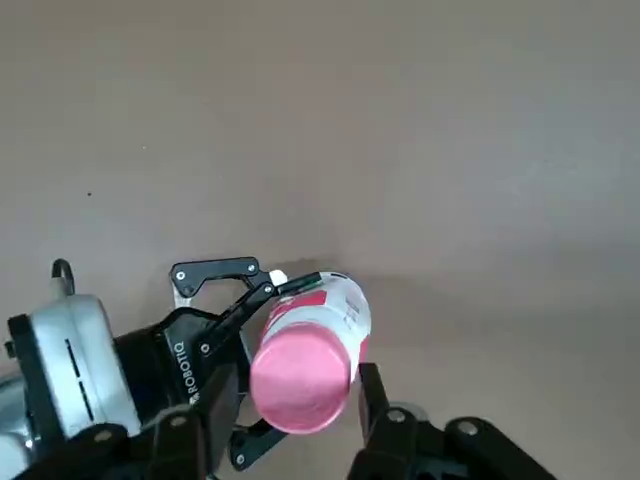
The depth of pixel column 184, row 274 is 249 mm.
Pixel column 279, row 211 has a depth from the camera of 349 mm.
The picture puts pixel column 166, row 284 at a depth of 356 mm.
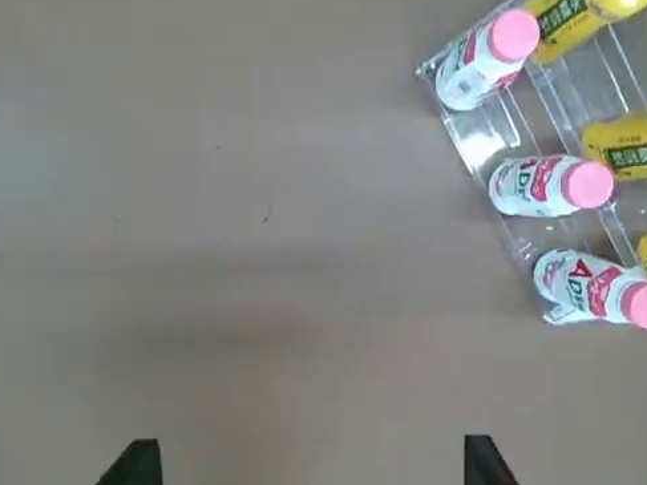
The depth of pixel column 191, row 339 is 650 mm.
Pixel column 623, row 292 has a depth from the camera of 447 mm.
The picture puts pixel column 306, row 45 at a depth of 611 mm.
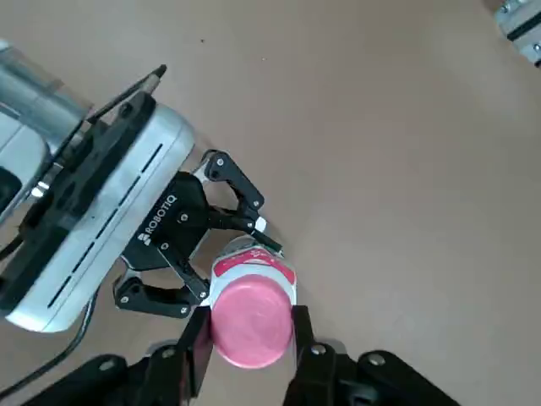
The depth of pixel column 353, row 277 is 351 mm.
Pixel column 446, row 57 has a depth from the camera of 362 mm.
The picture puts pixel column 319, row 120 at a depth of 353 mm.
